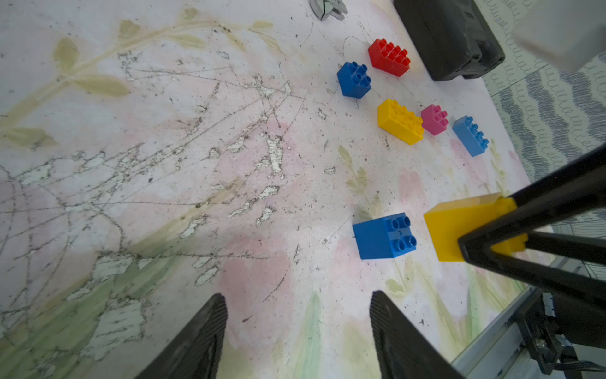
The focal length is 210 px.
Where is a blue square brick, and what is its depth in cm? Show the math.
Pixel: (386, 238)
Edge pixels: (357, 245), (411, 232)
Apparent span = sqrt((411 - 357)^2 + (245 - 232)^2) = 56 px
True span: about 4.8 cm
Depth = focal length * true span / apparent span = 210 * 4.8 / 56 = 18.0 cm
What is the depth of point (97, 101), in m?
0.141
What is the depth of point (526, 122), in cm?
55.9
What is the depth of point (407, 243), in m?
0.181
